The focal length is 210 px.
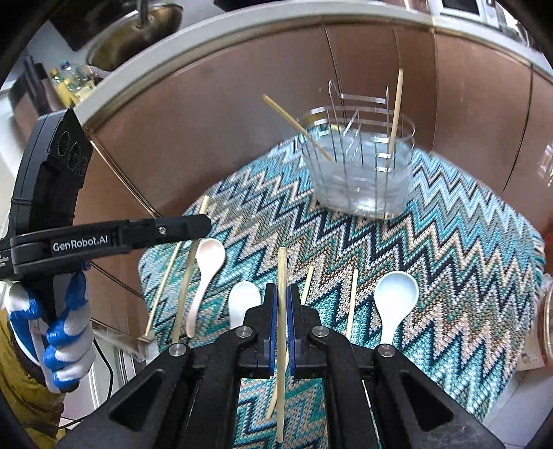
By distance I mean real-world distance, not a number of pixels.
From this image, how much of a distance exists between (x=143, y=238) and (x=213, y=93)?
0.375 m

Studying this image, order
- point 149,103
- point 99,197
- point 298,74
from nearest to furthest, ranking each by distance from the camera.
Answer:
point 149,103 < point 99,197 < point 298,74

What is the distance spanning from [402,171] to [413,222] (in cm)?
8.9

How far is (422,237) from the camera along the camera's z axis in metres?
0.244

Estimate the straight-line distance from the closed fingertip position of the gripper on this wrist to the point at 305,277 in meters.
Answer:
0.140

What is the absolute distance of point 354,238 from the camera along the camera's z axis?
276 mm

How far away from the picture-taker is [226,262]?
0.314m

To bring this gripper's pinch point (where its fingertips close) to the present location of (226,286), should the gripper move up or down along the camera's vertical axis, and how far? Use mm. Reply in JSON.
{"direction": "down", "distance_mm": 36}

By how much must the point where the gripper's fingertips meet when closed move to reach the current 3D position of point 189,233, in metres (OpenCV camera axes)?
(-0.067, -0.038, 0.013)

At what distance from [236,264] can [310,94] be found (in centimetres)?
43.1

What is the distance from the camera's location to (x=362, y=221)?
290 mm

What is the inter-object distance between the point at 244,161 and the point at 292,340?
0.468 meters

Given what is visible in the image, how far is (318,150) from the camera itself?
0.788ft

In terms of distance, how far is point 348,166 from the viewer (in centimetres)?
23.2

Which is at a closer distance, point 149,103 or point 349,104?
point 149,103

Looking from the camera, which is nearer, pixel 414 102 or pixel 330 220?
pixel 330 220

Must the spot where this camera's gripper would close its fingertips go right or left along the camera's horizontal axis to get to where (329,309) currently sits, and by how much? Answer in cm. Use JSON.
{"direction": "right", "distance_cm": 5.5}

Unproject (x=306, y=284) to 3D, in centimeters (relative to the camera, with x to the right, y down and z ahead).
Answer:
(3.1, 5.9, 25.3)

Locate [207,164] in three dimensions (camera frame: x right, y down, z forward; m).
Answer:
(-0.166, -0.160, 0.443)

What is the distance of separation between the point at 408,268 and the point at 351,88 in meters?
0.508

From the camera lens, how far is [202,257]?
0.311 metres

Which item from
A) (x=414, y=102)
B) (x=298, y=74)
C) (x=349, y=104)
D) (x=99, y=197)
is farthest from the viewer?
(x=414, y=102)

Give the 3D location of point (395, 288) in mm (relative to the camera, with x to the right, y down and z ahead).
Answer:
(125, 58, 204)

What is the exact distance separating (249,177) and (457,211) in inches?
15.50

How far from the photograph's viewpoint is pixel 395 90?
0.525 meters

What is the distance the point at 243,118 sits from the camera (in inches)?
16.15

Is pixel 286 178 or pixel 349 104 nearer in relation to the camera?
pixel 286 178
